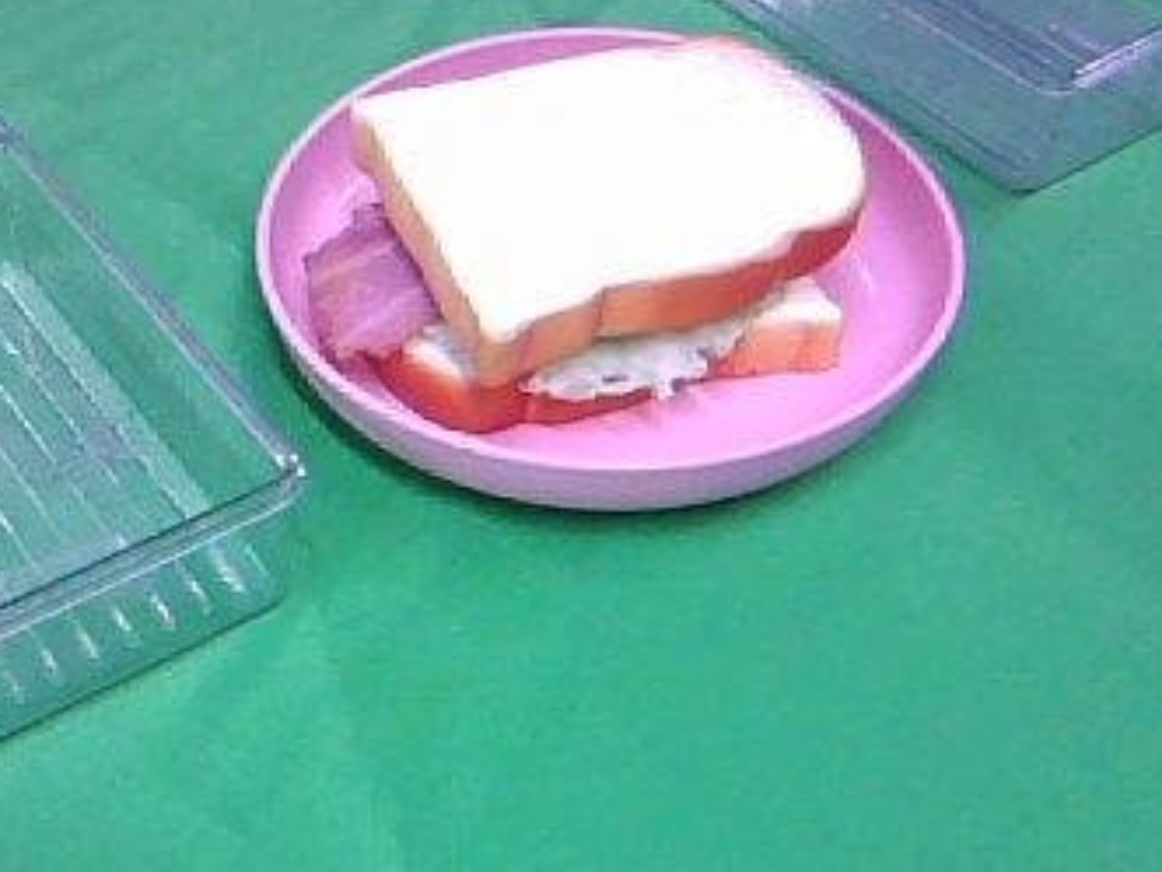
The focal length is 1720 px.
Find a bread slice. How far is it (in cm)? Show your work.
Pixel: (579, 201)
Opposite edges: (408, 246), (841, 117)
Size in the image = √((841 − 408)² + (246 − 117)²) = 452 px
Real size ≈ 13.9 cm
Distance = focal length × real size ÷ size in the image = 1720 × 13.9 ÷ 452 = 52.9 cm
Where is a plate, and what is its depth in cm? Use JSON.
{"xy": [719, 439], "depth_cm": 49.7}
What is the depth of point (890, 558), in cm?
47.4
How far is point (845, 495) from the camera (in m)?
0.490
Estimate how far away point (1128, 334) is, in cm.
53.2
